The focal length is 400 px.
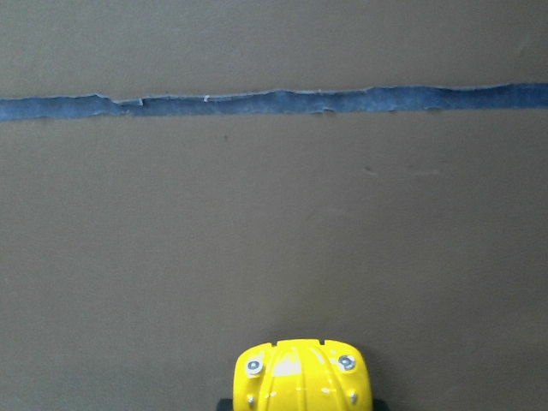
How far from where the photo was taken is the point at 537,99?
0.15 meters

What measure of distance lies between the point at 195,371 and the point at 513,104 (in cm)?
16.3

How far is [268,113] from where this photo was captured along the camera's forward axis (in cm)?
15.9

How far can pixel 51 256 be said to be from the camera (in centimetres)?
16.2

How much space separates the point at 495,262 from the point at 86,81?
0.583 ft

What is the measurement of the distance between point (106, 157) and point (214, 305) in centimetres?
7.4

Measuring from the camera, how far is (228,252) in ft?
0.52

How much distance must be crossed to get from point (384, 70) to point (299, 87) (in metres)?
0.03

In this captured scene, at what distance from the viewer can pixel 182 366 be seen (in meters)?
0.16

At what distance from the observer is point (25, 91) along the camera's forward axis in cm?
16.3

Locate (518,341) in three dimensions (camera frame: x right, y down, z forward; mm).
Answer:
(95, 52, 154)

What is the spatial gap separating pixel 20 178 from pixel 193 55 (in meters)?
0.09

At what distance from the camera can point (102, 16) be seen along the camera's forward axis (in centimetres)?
16.2

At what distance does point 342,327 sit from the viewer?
157 mm

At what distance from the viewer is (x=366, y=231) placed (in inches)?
6.16

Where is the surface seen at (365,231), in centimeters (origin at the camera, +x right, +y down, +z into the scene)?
(3.6, 0.9, 15.7)

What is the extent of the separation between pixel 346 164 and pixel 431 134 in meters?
0.04

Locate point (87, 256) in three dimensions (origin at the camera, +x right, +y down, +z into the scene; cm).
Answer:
(-7.6, 2.0, 16.1)
